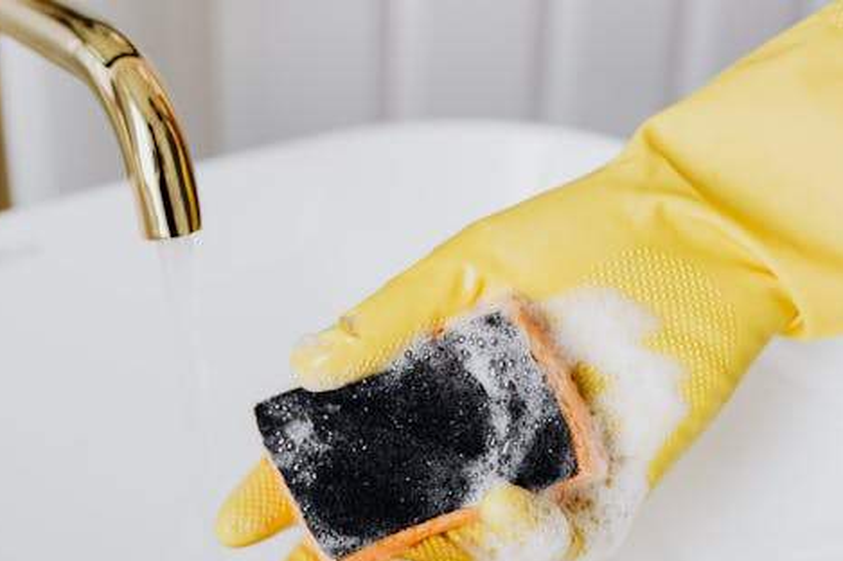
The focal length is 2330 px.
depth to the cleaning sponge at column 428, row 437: 71.5 centimeters
